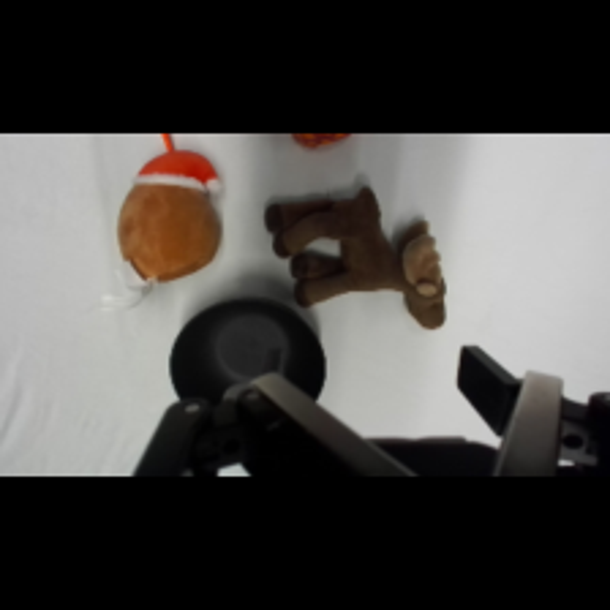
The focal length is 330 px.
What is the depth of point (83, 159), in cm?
34.5
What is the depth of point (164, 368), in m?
0.430
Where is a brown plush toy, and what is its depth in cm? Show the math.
Position in the image: (360, 260)
Opposite edges: (272, 234), (438, 265)
Size in pixels = √((438 - 272)² + (265 - 234)²) = 169 px
Physical size ≈ 18.4 cm
Depth = focal length · physical size / size in pixels = 330 · 18.4 / 169 = 35.9 cm
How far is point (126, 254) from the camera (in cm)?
31.4
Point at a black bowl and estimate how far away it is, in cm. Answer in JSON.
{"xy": [249, 347], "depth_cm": 42.5}
